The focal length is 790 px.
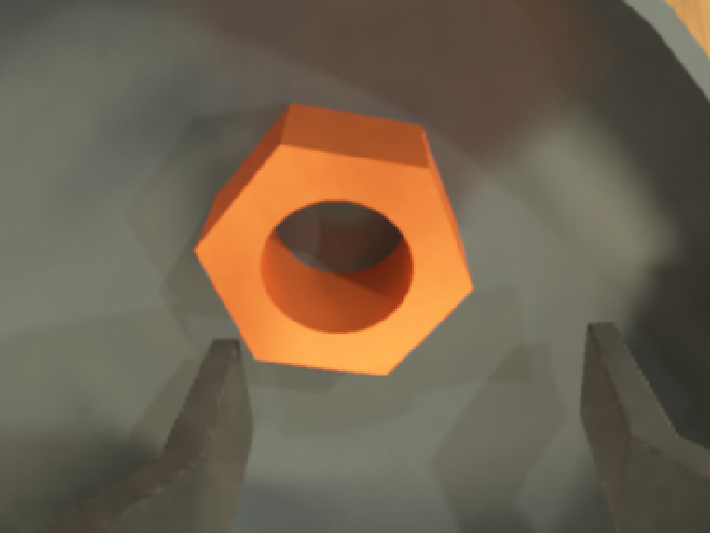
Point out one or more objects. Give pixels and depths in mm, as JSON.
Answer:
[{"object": "bowl", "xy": [95, 164], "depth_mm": 141}, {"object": "nut", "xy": [314, 299], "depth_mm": 141}]

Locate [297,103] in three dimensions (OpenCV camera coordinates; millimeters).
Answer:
(-9, -27, 135)

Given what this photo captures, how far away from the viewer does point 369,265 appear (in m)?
0.15

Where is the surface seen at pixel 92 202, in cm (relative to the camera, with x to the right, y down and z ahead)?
(-4.6, -1.1, 14.4)

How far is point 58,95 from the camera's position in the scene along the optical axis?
0.423ft

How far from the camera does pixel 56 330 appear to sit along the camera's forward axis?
0.15 meters

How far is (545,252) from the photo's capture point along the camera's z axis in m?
0.14

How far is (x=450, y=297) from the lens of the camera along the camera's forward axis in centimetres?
12.9

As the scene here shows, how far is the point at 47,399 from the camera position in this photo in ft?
0.52

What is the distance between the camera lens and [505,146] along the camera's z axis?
13.5 cm

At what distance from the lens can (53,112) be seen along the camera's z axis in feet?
0.43
